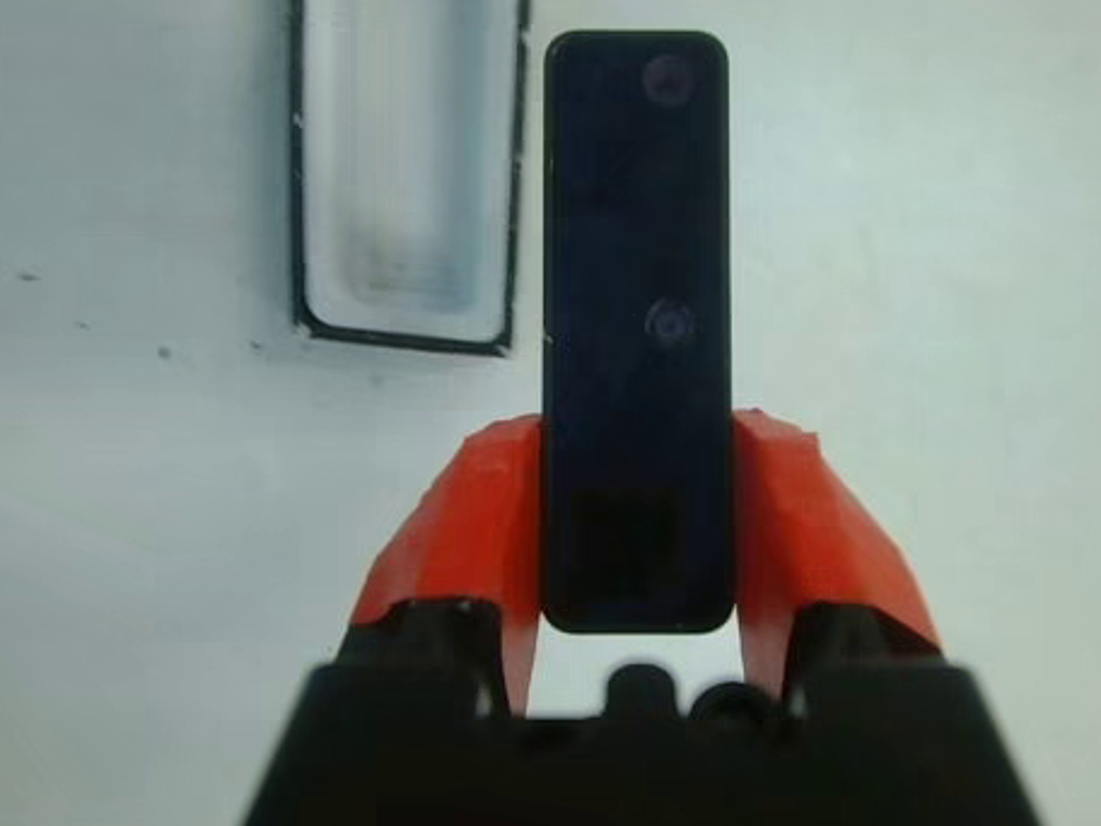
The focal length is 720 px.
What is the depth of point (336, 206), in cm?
15.7
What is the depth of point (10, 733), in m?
0.18
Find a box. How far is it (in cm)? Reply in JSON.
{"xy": [411, 109], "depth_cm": 17.1}
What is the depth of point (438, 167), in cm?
17.4
